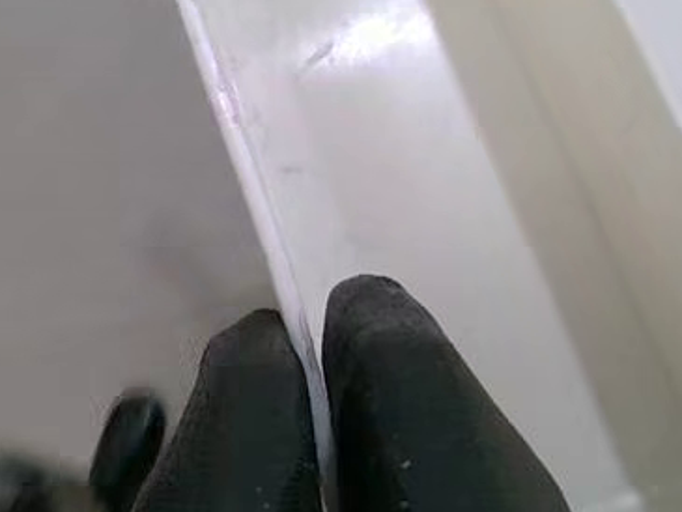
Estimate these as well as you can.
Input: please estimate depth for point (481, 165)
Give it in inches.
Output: ~6.7 in
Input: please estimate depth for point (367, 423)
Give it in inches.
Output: ~2.8 in
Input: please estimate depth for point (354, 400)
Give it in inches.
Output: ~2.9 in
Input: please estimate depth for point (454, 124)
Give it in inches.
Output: ~6.7 in
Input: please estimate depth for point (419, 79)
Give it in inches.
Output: ~6.8 in
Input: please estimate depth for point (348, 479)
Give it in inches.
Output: ~2.9 in
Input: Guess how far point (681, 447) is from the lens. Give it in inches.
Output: ~6.3 in
